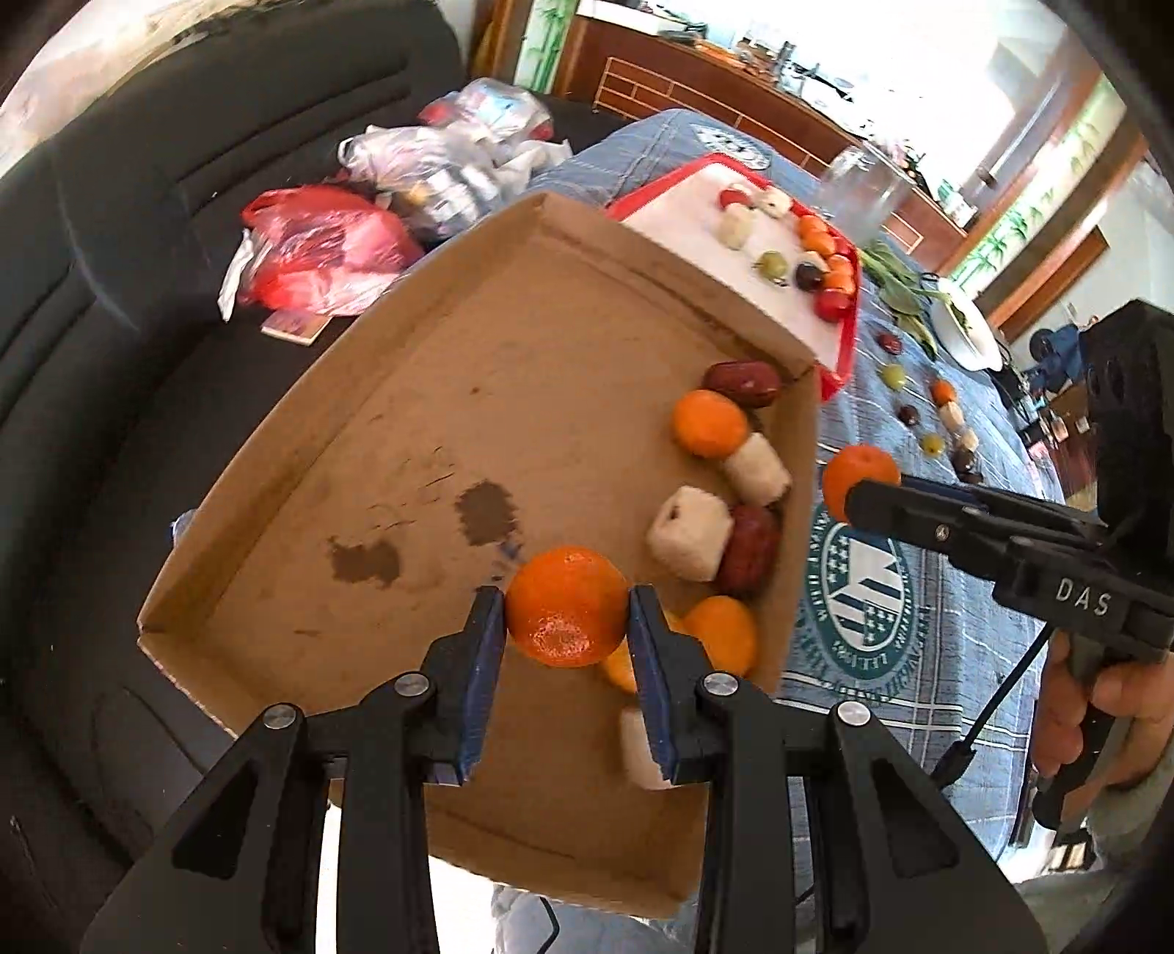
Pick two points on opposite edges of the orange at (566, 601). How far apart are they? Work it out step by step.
Physical size ≈ 3.3 cm
Opposite edges: (562, 668), (570, 546)
Apparent size = √((570 - 562)² + (668 - 546)²) = 122 px
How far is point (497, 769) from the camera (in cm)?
13.7
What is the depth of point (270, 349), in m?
0.547
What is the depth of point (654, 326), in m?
0.258
